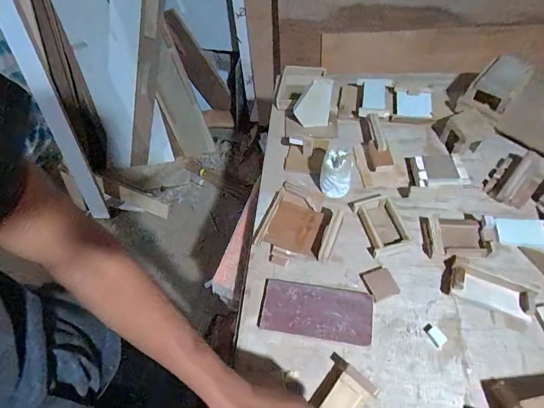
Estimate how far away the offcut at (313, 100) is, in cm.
80.0
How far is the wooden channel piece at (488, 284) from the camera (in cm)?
60.5
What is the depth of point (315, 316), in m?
0.615
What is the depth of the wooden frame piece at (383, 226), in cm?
69.4
